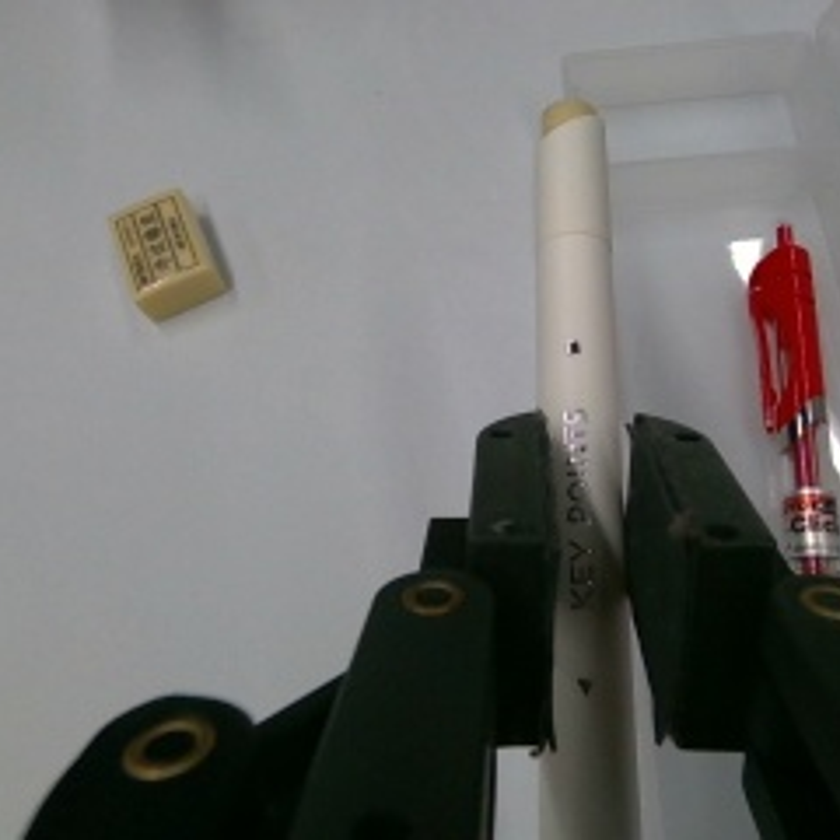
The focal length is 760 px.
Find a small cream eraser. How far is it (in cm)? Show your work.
Location: (169, 260)
Edge pixels: (126, 271), (203, 238)
Size in pixels = √((203 − 126)² + (271 − 238)²) = 84 px
Physical size ≈ 2.3 cm
Depth = focal length × physical size ÷ size in pixels = 760 × 2.3 ÷ 84 = 20.8 cm
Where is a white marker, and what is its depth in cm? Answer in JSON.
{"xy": [589, 782], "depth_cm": 8.2}
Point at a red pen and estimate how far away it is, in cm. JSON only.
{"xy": [782, 288], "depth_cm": 19.2}
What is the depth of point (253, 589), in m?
0.182
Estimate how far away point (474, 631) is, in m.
0.063
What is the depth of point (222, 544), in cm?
18.7
